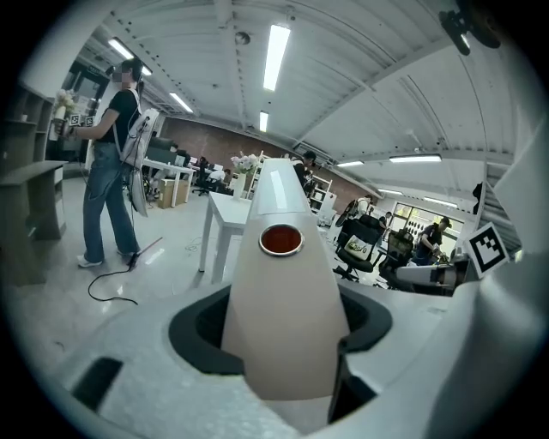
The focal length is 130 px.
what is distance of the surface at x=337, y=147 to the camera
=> 370 cm.
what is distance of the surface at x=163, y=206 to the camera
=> 188 cm.
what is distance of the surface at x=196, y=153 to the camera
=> 430 cm.
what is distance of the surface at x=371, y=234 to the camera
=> 172 cm.
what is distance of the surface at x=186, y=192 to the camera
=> 249 cm.
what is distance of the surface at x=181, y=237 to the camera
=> 145 cm.
